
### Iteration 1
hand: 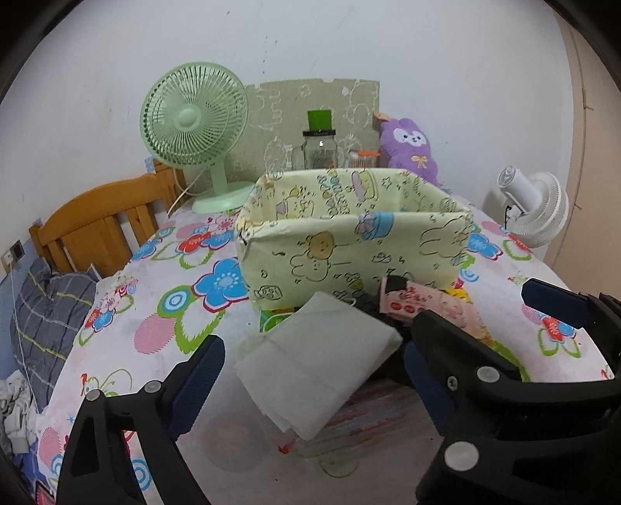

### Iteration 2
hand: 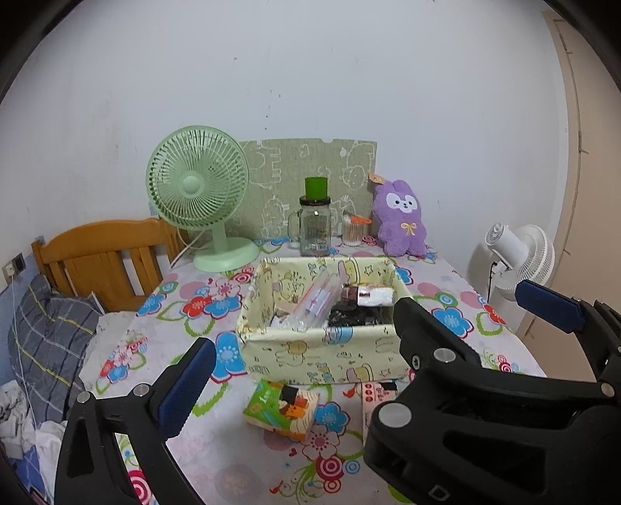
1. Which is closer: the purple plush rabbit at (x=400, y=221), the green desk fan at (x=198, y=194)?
The green desk fan.
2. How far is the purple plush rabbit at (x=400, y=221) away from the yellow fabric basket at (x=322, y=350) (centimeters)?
That's roughly 43.9 cm.
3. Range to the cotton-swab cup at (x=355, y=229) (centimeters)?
The camera is 60.5 cm from the cotton-swab cup at (x=355, y=229).
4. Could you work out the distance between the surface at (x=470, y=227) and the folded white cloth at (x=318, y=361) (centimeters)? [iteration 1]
About 16.2 cm, straight-line.
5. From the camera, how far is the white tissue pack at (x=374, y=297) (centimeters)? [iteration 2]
I'd say 28.7 cm.
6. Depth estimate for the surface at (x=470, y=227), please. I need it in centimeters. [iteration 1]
Looks like 16.8 cm.
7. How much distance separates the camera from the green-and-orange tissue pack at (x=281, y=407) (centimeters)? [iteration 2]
Looks like 22.1 cm.
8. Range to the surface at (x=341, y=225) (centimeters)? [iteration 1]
15.8 cm from the camera.
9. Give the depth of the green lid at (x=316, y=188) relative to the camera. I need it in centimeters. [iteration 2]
It's roughly 50.3 cm from the lens.
